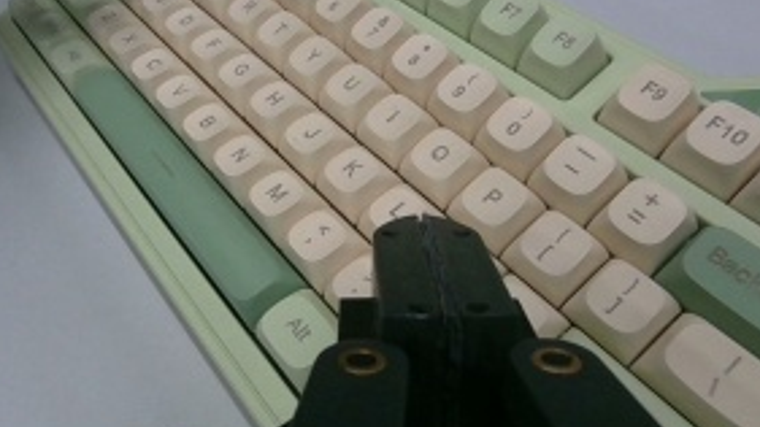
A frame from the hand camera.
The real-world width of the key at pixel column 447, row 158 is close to 0.7 inches.
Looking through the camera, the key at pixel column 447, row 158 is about 6.0 inches away.
